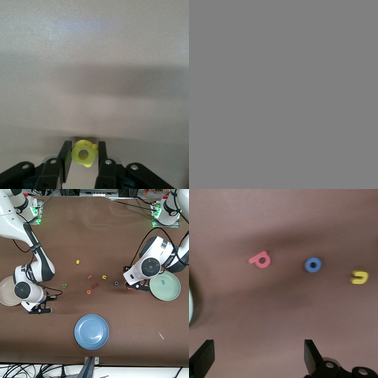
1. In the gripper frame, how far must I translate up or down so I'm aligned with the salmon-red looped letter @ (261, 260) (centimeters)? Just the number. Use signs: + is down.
-10
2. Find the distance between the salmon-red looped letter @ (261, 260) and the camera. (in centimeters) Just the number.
25
